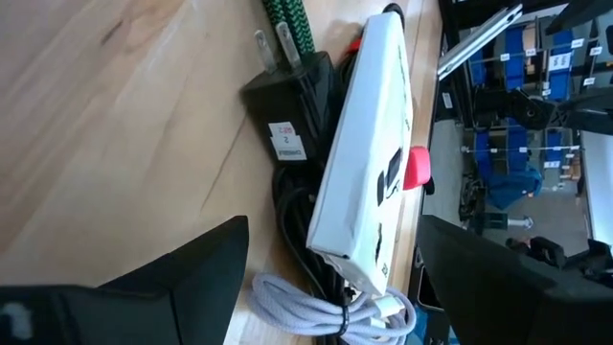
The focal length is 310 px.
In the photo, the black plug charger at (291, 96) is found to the left of the gripper.
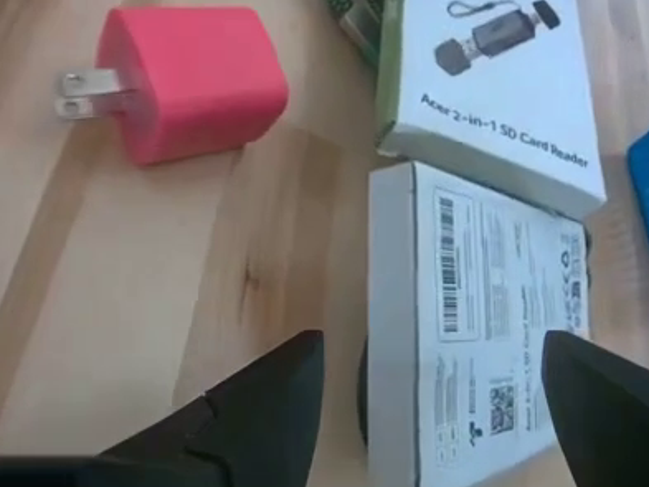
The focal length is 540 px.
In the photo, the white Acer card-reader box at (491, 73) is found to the right of the gripper.
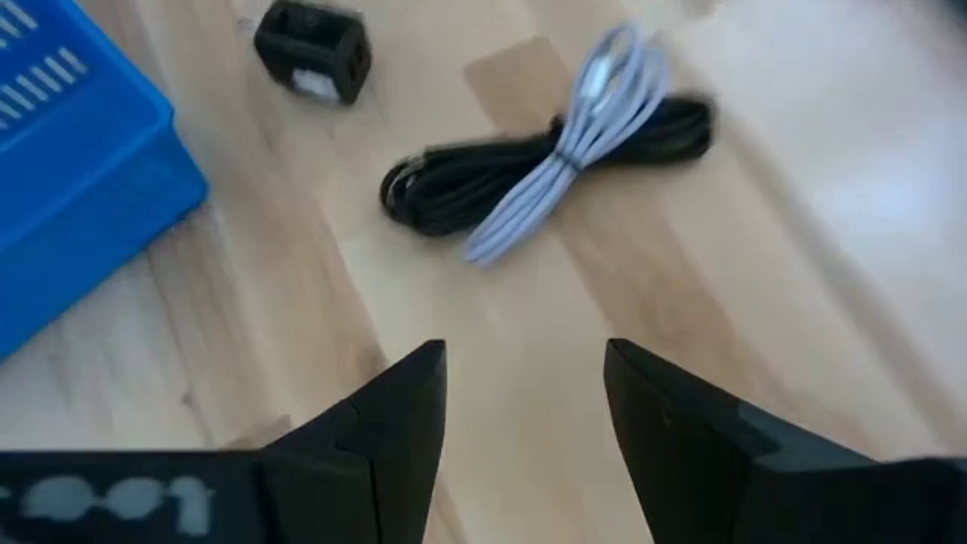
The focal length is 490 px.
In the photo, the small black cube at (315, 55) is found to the left of the gripper.
